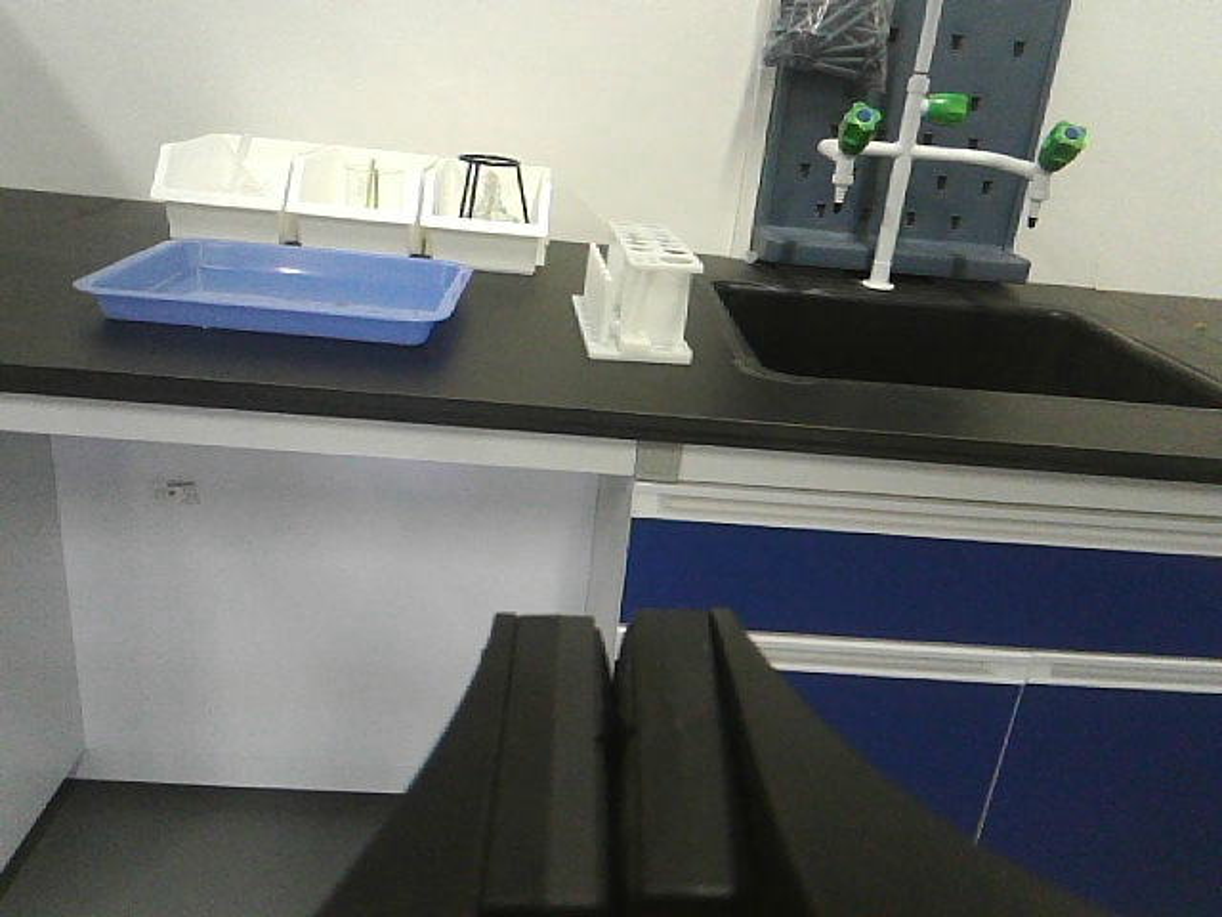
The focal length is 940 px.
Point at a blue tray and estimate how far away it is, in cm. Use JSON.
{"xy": [422, 287], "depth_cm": 105.9}
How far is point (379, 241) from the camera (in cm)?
117.2
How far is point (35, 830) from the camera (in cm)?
120.9
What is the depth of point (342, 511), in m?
1.182
